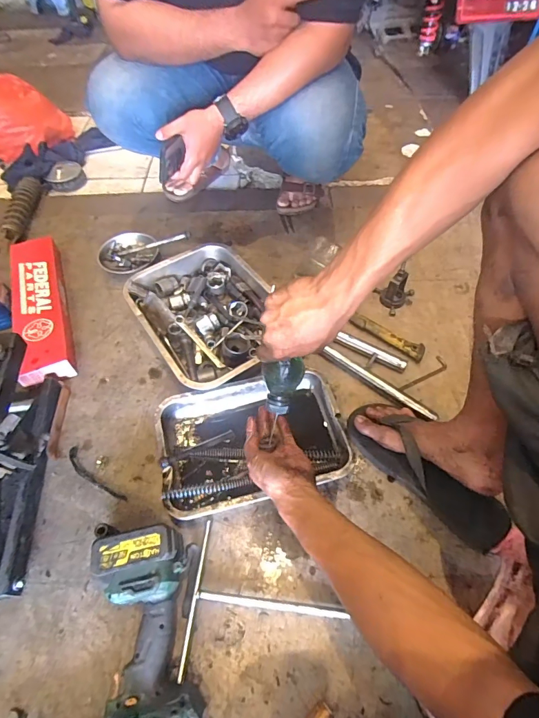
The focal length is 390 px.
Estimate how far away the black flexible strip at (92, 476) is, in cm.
64.6
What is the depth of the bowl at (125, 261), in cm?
95.5
